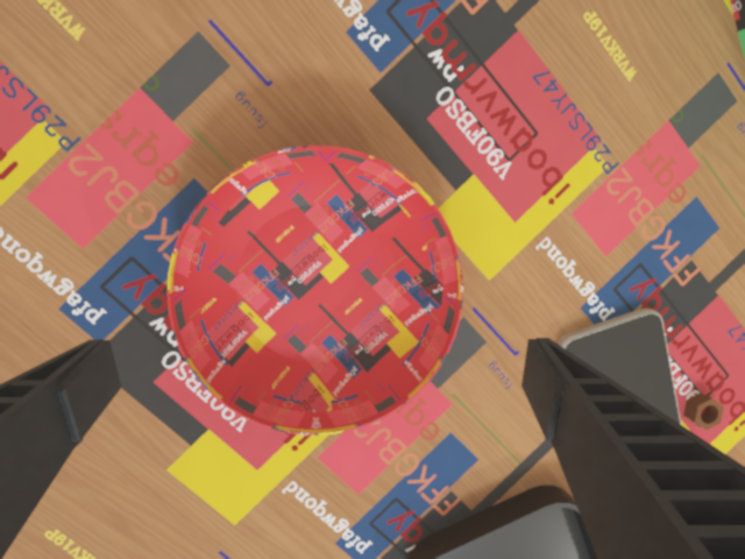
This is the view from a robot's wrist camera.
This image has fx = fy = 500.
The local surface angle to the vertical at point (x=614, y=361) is 90 degrees.
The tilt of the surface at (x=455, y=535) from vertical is 0 degrees.
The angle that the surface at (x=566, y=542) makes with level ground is 0 degrees.
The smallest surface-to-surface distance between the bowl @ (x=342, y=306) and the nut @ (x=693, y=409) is 7.3 inches.
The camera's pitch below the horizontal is 78 degrees.
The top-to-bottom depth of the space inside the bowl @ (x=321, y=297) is 1.3 inches.
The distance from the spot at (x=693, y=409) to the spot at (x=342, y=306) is 9.4 inches.
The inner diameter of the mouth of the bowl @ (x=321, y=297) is 5.6 inches.
